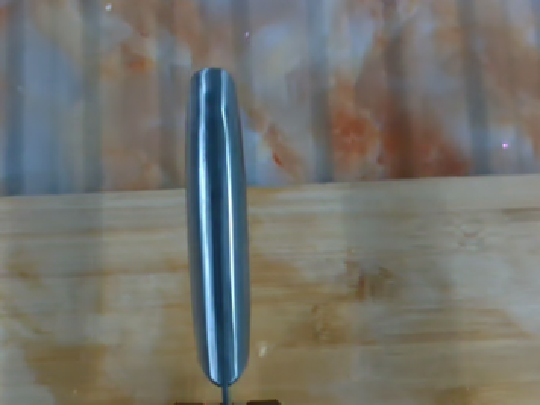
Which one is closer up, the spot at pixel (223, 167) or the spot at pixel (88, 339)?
the spot at pixel (223, 167)
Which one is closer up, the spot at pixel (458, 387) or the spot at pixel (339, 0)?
the spot at pixel (458, 387)
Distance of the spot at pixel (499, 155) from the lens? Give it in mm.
357 mm
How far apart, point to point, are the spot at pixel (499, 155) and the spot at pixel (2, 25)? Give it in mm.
267 mm
